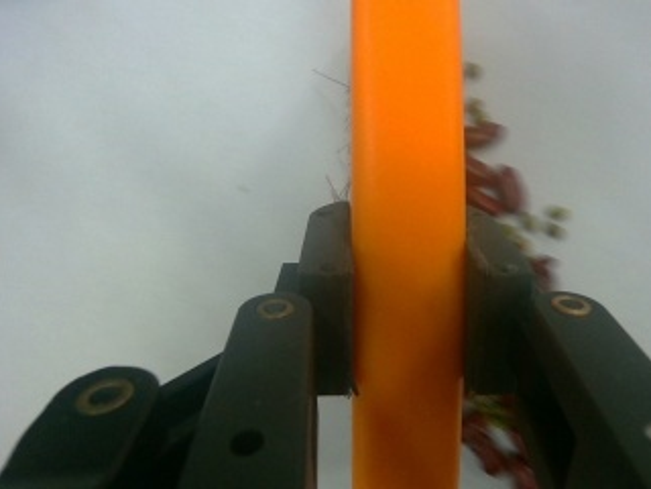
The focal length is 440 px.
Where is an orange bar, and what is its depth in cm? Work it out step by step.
Location: (407, 76)
Opposite edges: (352, 244), (462, 244)
Span in pixels = 462 − 352 = 110 px
Actual span ≈ 2.0 cm
Depth = focal length × actual span ÷ span in pixels = 440 × 2.0 ÷ 110 = 8.0 cm
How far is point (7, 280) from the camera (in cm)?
18.0
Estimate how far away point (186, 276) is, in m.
0.17
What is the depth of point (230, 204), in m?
0.16
